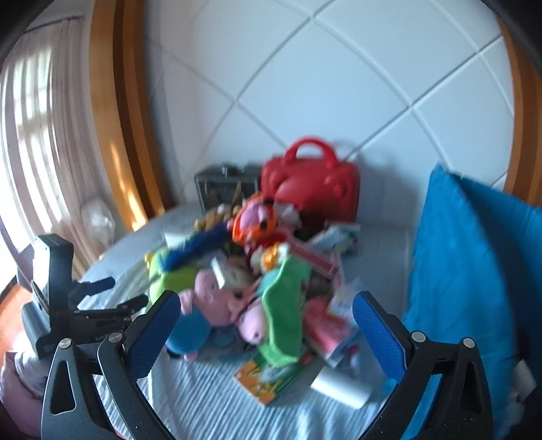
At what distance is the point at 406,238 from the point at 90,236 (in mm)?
1863

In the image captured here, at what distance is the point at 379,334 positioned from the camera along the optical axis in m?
0.077

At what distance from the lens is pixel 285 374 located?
30.3 centimetres

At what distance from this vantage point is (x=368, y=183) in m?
0.634

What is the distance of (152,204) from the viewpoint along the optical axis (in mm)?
943

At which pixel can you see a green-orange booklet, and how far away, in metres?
[267,379], 0.298 metres

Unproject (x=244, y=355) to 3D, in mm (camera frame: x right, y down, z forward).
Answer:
(-45, 245, 356)

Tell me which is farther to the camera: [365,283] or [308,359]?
[365,283]

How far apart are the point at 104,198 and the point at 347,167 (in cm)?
169.0

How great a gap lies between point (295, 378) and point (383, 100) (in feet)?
2.436

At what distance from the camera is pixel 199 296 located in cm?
37.8

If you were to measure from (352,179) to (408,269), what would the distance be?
0.301 m

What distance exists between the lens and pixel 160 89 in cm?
68.8

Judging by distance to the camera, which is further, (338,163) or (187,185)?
(187,185)

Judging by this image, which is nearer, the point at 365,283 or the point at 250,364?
the point at 250,364

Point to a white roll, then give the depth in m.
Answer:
(338, 389), 0.251 m

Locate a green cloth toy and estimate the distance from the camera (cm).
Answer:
[284, 315], 32.2 cm

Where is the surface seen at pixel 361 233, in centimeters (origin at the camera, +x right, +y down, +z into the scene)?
(31.7, 0.7, 64.9)

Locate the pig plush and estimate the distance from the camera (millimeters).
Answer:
(203, 315), 364 millimeters

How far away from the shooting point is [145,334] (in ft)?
0.226

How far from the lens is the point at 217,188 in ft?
2.401

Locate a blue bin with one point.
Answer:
[474, 288]
